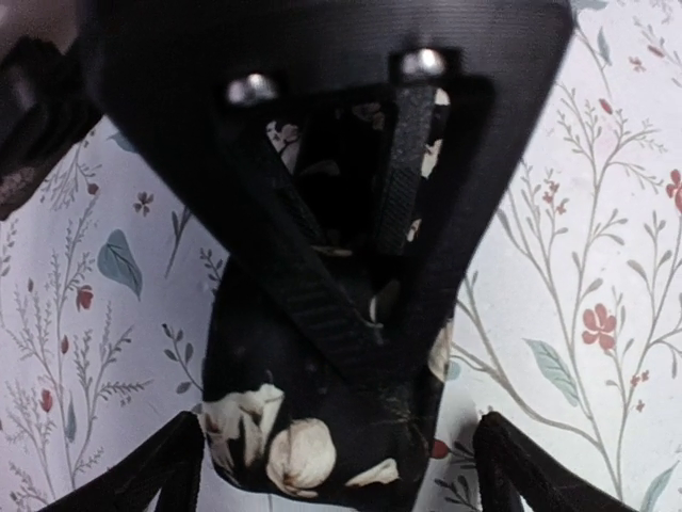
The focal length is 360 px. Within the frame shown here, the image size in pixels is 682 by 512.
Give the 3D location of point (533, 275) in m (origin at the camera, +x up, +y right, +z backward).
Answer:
(-0.008, 0.063, -0.106)

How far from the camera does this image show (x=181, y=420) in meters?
0.084

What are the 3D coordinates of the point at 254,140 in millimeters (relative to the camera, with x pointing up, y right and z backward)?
(27, -20, -84)

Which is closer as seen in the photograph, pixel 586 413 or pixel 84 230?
pixel 586 413

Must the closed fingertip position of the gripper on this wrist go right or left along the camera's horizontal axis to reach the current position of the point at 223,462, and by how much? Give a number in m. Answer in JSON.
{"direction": "left", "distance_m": 0.027}

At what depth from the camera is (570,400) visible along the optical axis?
0.093 m

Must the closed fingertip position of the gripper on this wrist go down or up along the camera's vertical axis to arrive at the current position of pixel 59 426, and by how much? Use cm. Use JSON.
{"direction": "down", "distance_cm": 2.7}

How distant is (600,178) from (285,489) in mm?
142

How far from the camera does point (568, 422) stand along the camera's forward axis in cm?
9.1

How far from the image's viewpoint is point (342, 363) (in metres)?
0.071

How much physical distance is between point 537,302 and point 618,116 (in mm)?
92

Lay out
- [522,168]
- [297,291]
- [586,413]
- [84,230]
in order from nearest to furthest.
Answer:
[297,291]
[586,413]
[522,168]
[84,230]

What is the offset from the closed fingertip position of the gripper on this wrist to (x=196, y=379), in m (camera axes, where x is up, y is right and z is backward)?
(0.008, -0.049, -0.020)

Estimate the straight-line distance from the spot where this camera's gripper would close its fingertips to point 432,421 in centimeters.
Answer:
3.1

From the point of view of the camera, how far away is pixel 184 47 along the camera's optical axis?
0.036 metres

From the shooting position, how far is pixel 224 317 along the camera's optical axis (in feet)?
0.243

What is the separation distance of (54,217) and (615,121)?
0.265 metres

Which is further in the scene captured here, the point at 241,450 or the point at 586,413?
the point at 586,413

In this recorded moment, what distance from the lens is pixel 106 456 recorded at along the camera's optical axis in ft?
0.362

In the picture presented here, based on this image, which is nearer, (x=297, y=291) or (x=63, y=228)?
(x=297, y=291)

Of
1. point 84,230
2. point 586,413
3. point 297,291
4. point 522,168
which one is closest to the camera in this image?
point 297,291

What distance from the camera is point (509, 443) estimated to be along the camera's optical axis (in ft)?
0.238

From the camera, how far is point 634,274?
9.9 centimetres

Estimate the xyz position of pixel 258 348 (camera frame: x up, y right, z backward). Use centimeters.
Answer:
(-2.0, -1.6, -7.1)

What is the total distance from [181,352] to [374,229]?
0.080m

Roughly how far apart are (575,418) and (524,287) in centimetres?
4.8

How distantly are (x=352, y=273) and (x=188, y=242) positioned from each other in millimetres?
77
